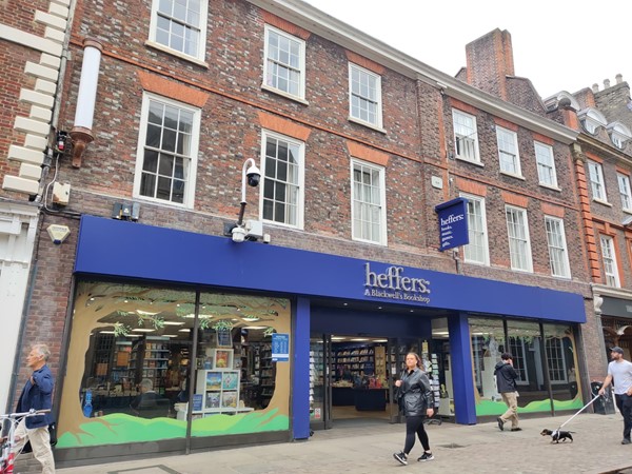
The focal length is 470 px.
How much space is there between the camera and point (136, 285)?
834cm

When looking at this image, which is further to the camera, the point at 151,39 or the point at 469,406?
the point at 469,406

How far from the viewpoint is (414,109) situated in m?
13.5

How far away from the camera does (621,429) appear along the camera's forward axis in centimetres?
1120

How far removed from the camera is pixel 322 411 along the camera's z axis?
11.2m

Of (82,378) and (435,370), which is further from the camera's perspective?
(435,370)

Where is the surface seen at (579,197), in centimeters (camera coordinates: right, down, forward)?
(962, -144, 1728)

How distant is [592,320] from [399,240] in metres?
8.59

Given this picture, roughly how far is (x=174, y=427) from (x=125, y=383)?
3.79 feet

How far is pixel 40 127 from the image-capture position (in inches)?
299

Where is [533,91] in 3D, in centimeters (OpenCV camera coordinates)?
(826, -554, 1800)

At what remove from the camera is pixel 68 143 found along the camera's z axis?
26.1 feet

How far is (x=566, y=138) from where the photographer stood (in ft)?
57.3

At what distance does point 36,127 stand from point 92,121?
0.84 meters

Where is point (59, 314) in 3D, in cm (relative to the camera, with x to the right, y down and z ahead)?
(-396, 120, 732)

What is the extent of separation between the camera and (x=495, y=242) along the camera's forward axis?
1424 cm

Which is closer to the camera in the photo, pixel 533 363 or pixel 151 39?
pixel 151 39

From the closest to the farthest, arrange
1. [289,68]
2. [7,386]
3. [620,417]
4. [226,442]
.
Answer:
1. [7,386]
2. [226,442]
3. [289,68]
4. [620,417]

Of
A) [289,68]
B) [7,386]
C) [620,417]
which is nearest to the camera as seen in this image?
[7,386]

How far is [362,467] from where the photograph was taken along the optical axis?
7.32 meters

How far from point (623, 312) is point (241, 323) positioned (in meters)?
14.6

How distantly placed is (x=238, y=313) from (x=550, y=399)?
34.5 feet

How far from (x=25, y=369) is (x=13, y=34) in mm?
5348
